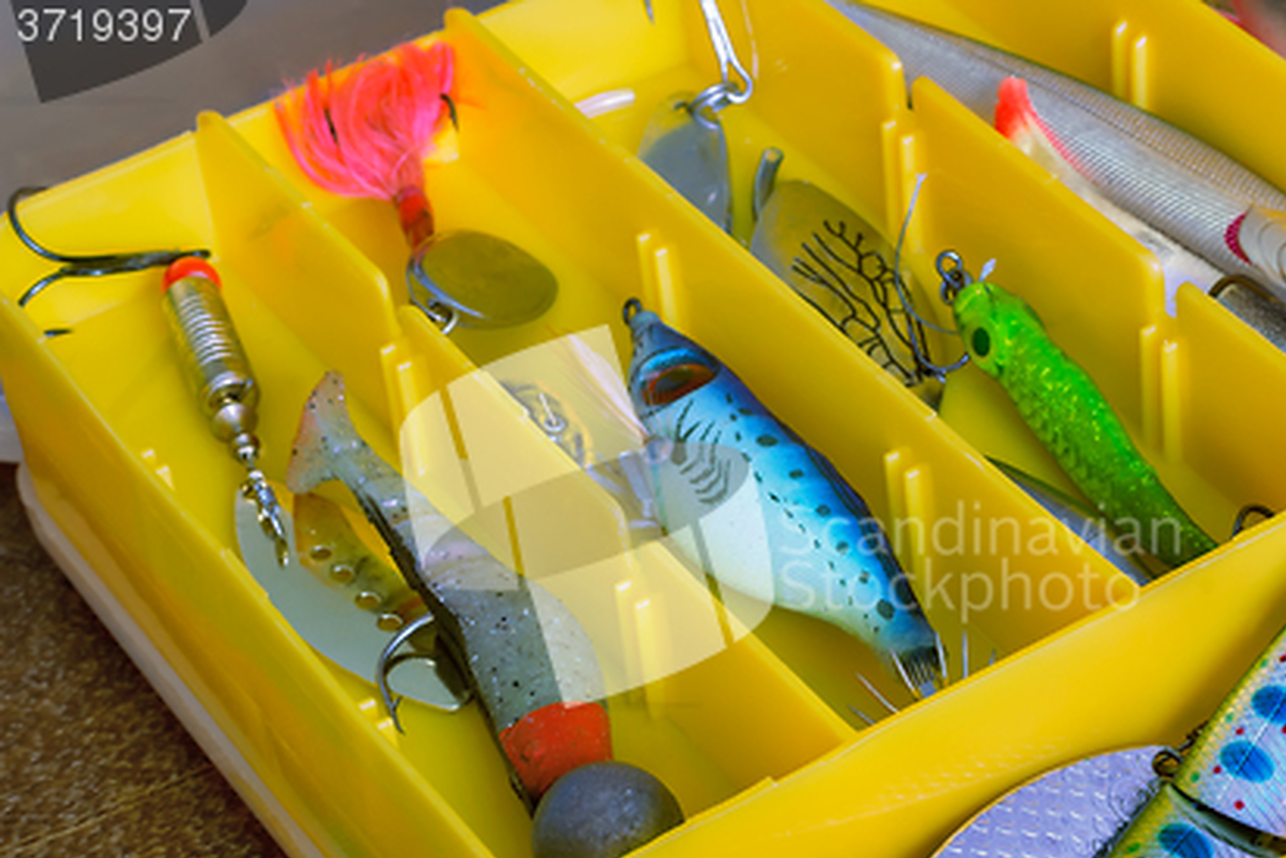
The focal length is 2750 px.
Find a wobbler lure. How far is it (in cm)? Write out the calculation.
Pixel: (1069, 416)
Edges: (941, 257), (1190, 560)
Apparent span = sqrt((1190 - 941)^2 + (560 - 257)^2) = 392 px
Real span: about 5.8 cm
Depth = focal length * real span / apparent span = 2750 * 5.8 / 392 = 40.7 cm
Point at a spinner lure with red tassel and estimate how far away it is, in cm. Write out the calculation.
Pixel: (391, 170)
Edges: (329, 70), (510, 326)
Apparent span = sqrt((510 - 329)^2 + (326 - 70)^2) = 314 px
Real span: about 5.2 cm
Depth = focal length * real span / apparent span = 2750 * 5.2 / 314 = 45.5 cm
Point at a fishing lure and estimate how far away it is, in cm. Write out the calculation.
Pixel: (500, 659)
Edges: (319, 385), (632, 847)
Apparent span = sqrt((632 - 319)^2 + (847 - 385)^2) = 558 px
Real span: about 7.9 cm
Depth = focal length * real span / apparent span = 2750 * 7.9 / 558 = 38.9 cm
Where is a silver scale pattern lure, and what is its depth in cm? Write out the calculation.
Pixel: (791, 503)
Edges: (625, 307), (934, 687)
Apparent span = sqrt((934 - 625)^2 + (687 - 307)^2) = 490 px
Real span: about 7.0 cm
Depth = focal length * real span / apparent span = 2750 * 7.0 / 490 = 39.3 cm
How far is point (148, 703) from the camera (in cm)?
43.0
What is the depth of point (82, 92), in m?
0.517
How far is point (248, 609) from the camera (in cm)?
37.9
